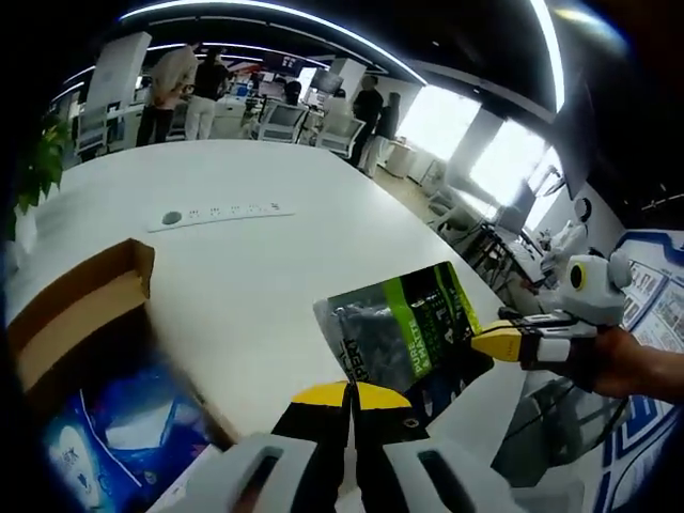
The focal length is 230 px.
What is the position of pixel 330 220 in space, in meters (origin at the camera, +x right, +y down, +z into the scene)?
(-0.045, -0.119, 0.468)

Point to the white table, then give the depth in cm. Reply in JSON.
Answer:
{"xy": [267, 278], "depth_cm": 29.4}

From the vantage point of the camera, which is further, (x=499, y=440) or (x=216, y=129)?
(x=216, y=129)

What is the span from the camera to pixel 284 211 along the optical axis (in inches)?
16.84

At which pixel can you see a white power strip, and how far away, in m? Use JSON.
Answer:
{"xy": [214, 211], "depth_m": 0.345}

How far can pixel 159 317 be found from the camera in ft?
0.60

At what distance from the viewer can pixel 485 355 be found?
0.18 m

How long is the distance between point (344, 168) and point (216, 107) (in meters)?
2.21

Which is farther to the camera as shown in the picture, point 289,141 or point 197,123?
point 289,141

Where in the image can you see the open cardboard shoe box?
(75, 315)

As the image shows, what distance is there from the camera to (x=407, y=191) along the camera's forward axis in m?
3.44

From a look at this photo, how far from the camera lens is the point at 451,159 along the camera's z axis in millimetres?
3567

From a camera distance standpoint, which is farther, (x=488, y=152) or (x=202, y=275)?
(x=488, y=152)

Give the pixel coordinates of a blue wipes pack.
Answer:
[86,454]

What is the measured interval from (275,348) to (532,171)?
4391mm

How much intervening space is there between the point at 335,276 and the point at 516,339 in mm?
267

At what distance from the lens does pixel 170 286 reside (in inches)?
8.49

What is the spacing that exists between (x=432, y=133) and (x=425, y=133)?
143 millimetres

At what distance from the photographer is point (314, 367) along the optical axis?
0.23 metres

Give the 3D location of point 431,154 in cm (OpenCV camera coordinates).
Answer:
(155.9, -239.8, 376.4)

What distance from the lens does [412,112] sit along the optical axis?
373.6cm
